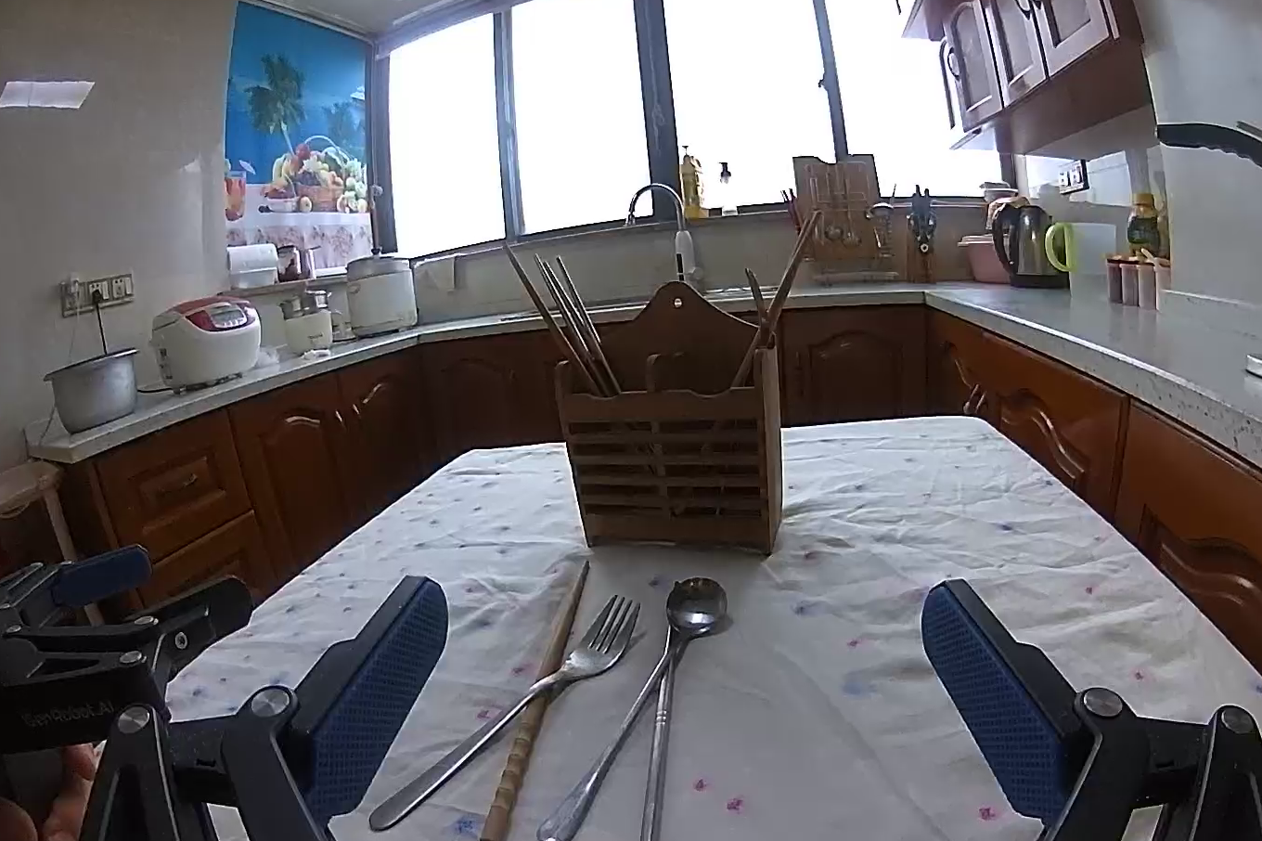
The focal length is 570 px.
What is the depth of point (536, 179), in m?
2.143
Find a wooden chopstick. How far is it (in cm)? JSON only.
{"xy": [495, 827], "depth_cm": 17.2}
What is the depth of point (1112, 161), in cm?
104.9
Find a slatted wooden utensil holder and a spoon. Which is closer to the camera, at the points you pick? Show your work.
Slatted wooden utensil holder: pixel (676, 463), depth ~ 38.4 cm
Spoon: pixel (697, 601), depth ~ 30.6 cm
Depths: 30.6 < 38.4
Closer to the camera: spoon
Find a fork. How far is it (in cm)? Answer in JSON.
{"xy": [604, 639], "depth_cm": 29.8}
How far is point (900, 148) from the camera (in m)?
1.818
